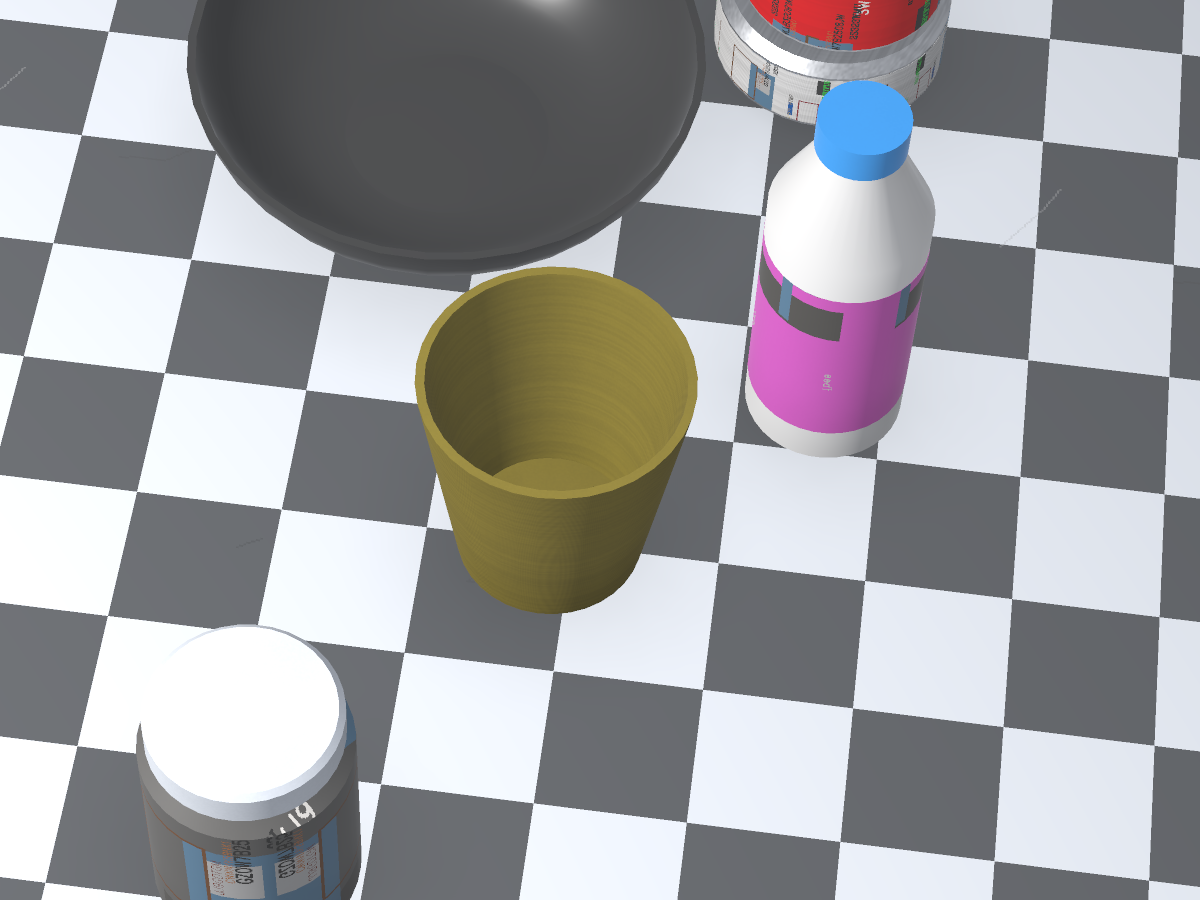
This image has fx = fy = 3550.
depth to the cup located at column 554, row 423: 1.19 metres
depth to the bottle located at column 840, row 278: 1.13 metres
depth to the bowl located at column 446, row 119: 1.29 metres
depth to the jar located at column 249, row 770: 1.03 metres
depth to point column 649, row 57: 1.28 metres
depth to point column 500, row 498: 1.10 metres
